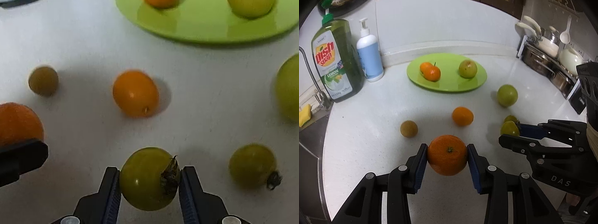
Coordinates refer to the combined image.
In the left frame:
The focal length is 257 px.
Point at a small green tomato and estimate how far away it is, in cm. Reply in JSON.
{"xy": [149, 179], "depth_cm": 10.6}
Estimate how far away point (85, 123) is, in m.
0.195
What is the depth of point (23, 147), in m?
0.122
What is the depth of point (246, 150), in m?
0.139
